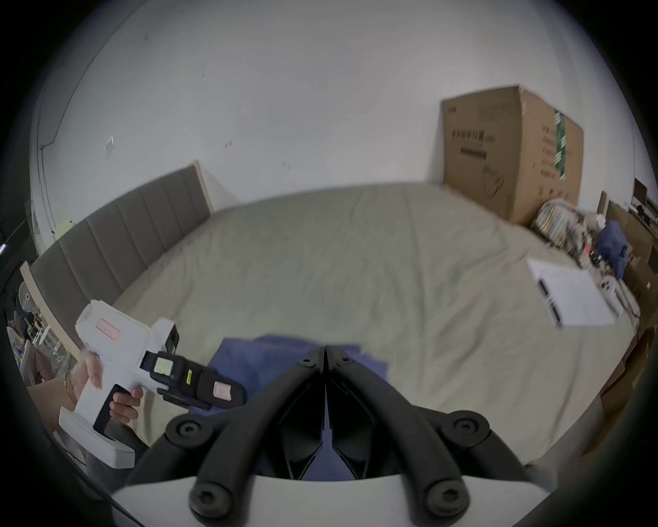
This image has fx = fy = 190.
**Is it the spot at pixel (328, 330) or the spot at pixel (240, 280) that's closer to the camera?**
It looks like the spot at pixel (328, 330) is nearer.

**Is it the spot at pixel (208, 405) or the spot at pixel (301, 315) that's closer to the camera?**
It looks like the spot at pixel (208, 405) is nearer.

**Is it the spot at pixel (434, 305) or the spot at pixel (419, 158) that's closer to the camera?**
It looks like the spot at pixel (434, 305) is nearer.

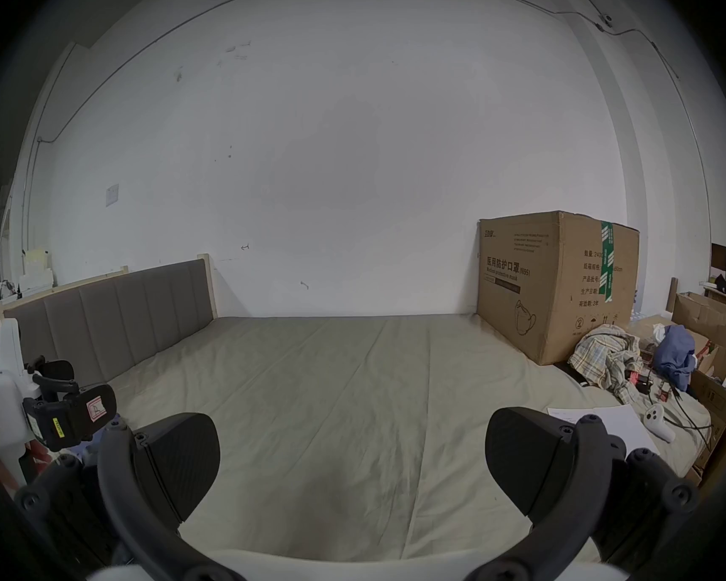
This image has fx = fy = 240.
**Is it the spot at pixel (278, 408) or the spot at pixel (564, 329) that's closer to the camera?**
It looks like the spot at pixel (278, 408) is nearer.

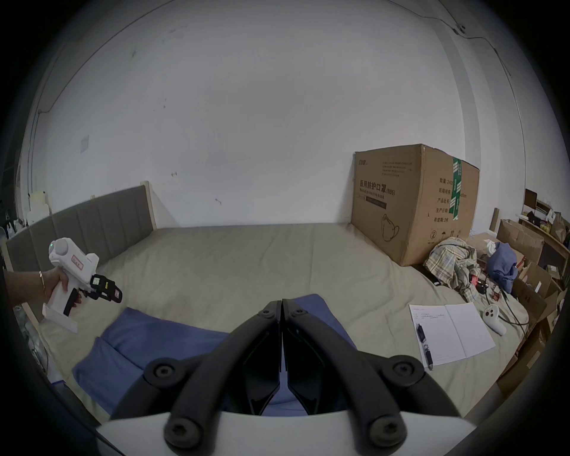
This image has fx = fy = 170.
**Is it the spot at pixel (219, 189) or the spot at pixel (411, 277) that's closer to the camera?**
It looks like the spot at pixel (411, 277) is nearer.

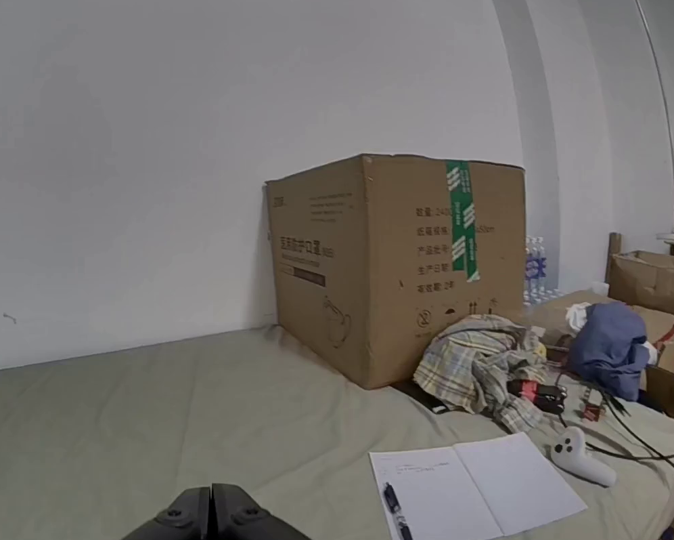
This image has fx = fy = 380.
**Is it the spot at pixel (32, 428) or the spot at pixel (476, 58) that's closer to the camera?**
It looks like the spot at pixel (32, 428) is nearer.

